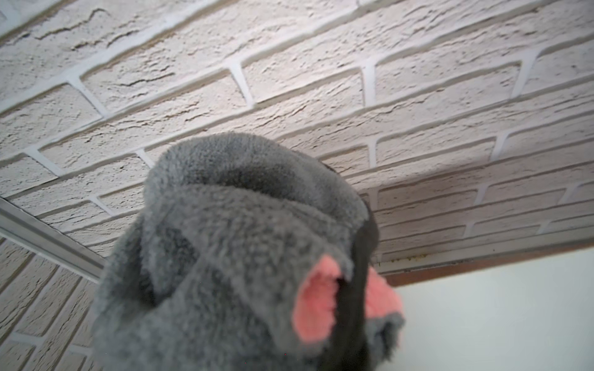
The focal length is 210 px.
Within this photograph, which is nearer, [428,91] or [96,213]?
[428,91]

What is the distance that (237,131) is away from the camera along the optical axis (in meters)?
0.276

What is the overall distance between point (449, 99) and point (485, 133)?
0.259ft

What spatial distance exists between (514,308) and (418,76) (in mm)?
216

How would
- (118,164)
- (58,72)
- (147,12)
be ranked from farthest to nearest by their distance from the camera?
(118,164) > (58,72) > (147,12)

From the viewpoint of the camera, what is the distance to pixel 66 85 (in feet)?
0.782

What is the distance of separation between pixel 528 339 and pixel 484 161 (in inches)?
11.11

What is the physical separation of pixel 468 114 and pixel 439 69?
0.076m

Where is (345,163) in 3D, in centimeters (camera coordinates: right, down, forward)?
(7.8, -3.5, 30.8)

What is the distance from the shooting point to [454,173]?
315 mm

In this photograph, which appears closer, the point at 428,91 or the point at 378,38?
the point at 378,38

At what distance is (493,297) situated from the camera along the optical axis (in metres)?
0.108

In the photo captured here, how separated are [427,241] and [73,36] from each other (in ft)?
1.955

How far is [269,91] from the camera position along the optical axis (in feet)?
0.800

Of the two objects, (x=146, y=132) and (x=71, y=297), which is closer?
(x=146, y=132)

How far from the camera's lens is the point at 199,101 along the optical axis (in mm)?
251

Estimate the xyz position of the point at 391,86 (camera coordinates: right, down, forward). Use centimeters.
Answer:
(11.3, -11.0, 23.7)

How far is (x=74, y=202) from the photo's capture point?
0.362 metres

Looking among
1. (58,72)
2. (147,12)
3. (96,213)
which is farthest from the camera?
(96,213)

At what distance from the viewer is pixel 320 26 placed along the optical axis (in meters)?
0.203

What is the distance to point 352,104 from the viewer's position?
0.828ft

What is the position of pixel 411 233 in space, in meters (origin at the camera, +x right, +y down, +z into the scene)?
(0.236, 0.083, 0.413)

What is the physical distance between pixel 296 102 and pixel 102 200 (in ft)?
1.226
